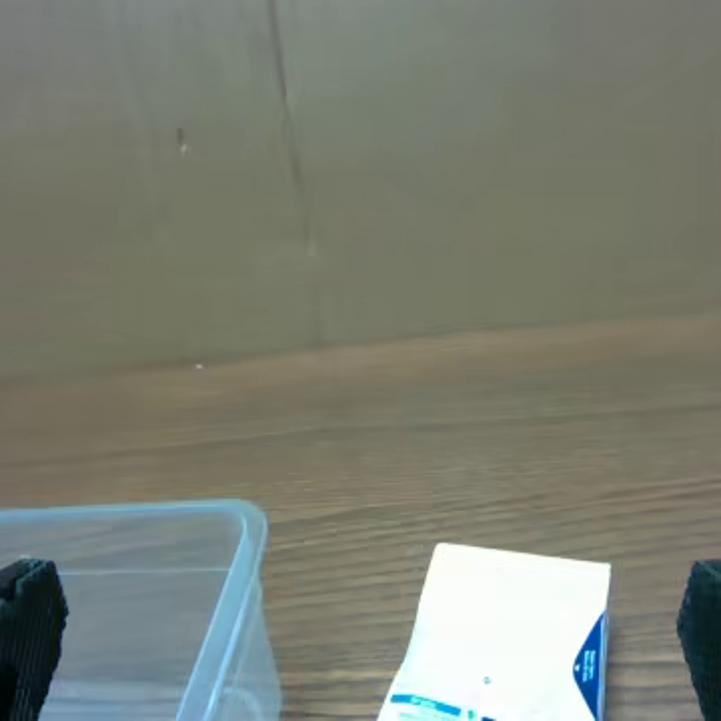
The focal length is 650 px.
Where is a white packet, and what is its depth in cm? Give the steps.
Location: (503, 659)
Endpoints: (413, 632), (605, 642)
Size in pixels = sqrt((605 - 413)^2 + (642 - 632)^2) = 192 px
True size: about 7.6 cm
Depth = focal length * true size / size in pixels = 650 * 7.6 / 192 = 25.7 cm
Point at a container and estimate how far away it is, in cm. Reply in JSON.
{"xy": [165, 647], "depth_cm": 31.6}
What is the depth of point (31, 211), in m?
0.617
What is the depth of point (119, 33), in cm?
54.9
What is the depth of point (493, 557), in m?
0.303
